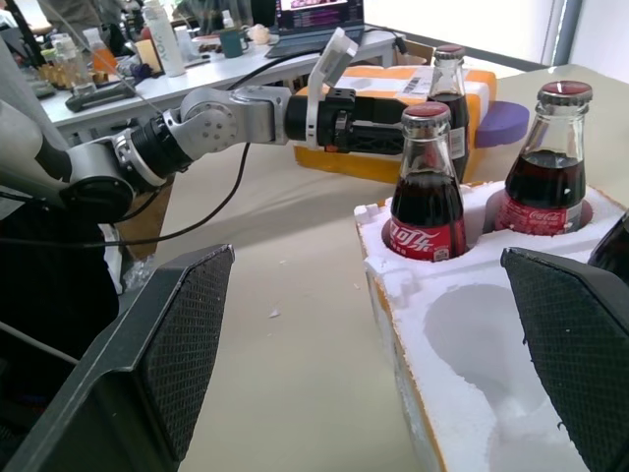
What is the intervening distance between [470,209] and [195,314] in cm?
24.7

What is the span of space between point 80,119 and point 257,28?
75.8 cm

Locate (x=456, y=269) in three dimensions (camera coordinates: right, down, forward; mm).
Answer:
(89, 21, 238)

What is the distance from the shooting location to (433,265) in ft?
0.801

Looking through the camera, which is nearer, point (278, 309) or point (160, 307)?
point (160, 307)

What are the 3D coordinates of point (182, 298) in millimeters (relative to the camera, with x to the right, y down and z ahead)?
(-23, 11, 70)

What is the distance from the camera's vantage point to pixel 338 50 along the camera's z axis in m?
0.381

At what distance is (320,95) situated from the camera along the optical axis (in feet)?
1.344

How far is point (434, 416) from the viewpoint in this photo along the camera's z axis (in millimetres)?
172

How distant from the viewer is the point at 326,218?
483 mm

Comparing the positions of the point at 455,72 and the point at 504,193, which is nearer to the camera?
the point at 504,193

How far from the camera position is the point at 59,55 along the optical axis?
4.120 feet

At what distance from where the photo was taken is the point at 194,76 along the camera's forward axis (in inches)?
50.47

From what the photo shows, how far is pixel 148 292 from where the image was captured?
70mm

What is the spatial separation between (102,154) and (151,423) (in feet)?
1.425

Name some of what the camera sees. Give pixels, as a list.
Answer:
- free well (483, 329)

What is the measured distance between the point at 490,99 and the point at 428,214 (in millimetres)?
380

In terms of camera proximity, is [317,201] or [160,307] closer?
[160,307]
